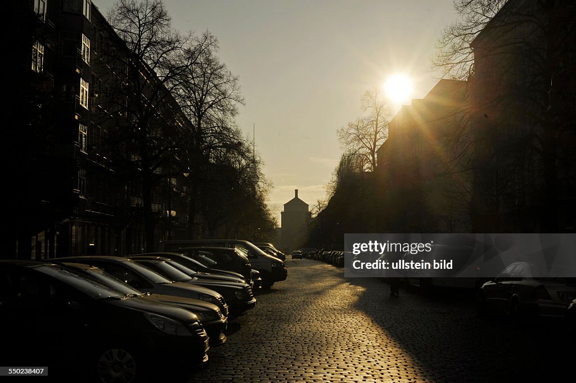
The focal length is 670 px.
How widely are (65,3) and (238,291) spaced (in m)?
30.7

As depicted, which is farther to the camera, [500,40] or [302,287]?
[302,287]

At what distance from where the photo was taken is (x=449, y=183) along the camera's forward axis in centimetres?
4844

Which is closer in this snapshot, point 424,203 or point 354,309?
point 354,309

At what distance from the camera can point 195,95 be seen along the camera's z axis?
114 feet

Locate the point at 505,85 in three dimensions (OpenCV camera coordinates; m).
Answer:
(7.29, -3.56, 22.30)

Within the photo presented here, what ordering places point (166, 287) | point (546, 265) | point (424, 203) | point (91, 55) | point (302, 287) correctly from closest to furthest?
1. point (166, 287)
2. point (546, 265)
3. point (302, 287)
4. point (91, 55)
5. point (424, 203)

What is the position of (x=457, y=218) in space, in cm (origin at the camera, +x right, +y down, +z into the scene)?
(1589, 254, 6253)

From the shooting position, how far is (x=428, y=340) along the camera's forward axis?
12664mm

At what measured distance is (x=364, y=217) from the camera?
71688 mm

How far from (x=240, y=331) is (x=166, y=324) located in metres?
5.65

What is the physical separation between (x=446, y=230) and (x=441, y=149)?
43932 mm

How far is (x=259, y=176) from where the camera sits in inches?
2456

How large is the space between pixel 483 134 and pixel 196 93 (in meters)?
16.7

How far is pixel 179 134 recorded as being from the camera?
111 feet

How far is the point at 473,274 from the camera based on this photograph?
22.5 m

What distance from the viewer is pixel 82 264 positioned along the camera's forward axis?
10320 mm

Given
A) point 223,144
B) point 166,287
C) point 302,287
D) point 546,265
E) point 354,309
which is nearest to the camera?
point 166,287

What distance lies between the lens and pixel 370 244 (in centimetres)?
6188

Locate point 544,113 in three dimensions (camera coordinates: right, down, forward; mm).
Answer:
(8213, -2488, 21328)

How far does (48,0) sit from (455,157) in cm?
2668

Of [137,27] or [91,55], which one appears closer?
[137,27]

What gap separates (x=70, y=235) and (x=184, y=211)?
675 inches
